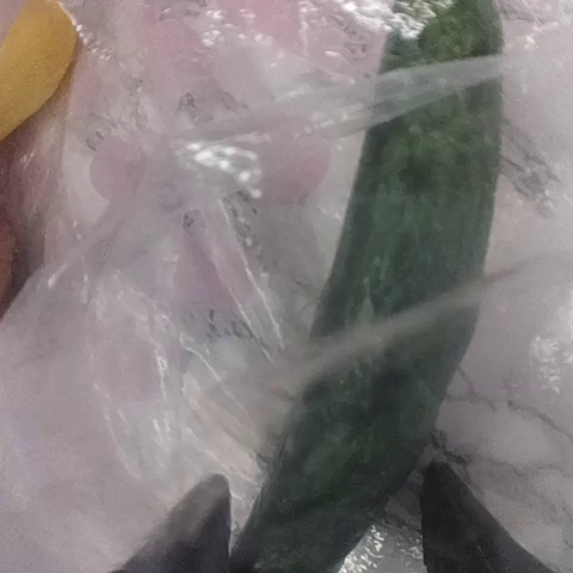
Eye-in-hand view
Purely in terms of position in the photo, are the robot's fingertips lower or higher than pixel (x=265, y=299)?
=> The robot's fingertips are lower in the photo.
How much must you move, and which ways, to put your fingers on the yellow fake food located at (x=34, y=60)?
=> 10.3 centimeters to the left, 11.2 centimeters up and 7.1 centimeters forward in the gripper frame.
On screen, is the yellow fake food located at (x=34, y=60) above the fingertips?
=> Yes.
